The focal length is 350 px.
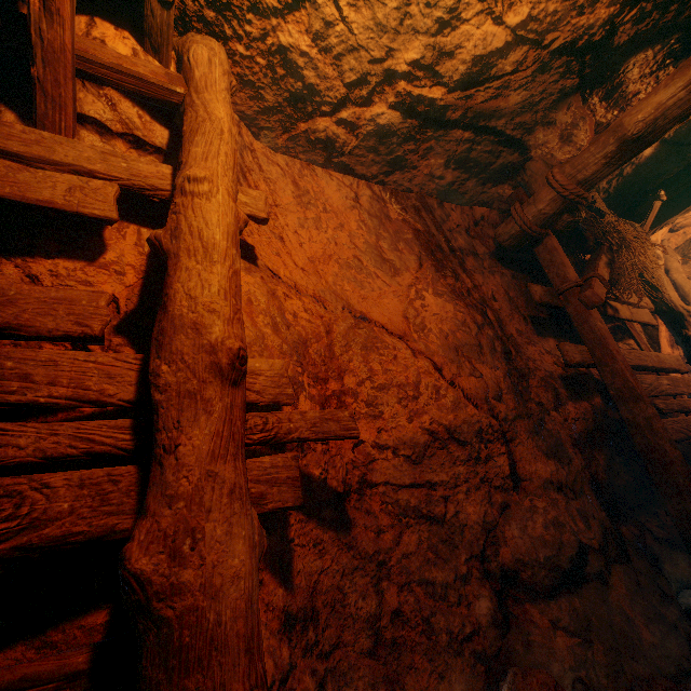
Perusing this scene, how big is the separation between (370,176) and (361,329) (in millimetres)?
2005

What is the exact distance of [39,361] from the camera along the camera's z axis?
4.50 ft

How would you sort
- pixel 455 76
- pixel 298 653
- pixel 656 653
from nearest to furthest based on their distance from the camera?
pixel 298 653, pixel 656 653, pixel 455 76

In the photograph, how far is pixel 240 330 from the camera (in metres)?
1.55

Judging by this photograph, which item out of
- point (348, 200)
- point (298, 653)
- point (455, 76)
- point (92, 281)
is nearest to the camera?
point (298, 653)

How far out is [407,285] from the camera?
11.2 ft

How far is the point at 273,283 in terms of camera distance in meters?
2.57

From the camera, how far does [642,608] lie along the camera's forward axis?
2551mm

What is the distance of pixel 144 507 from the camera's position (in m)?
1.15

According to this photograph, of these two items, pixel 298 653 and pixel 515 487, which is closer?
pixel 298 653

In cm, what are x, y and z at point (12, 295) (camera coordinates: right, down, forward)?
(-137, -21, 142)

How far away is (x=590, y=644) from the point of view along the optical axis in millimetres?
2242

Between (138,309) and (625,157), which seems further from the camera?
(625,157)

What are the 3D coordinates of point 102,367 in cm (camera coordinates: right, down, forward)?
(-103, 9, 146)

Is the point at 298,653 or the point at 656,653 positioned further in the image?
the point at 656,653

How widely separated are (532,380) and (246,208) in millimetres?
3148

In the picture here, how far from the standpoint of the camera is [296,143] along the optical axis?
11.1 feet

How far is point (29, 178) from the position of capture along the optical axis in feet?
5.54

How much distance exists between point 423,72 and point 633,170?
3.37 m

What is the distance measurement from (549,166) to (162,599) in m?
4.93

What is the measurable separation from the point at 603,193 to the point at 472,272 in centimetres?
242

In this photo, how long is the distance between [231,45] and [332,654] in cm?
393

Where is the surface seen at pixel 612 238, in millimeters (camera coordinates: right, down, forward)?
(3429, -1379, 4434)
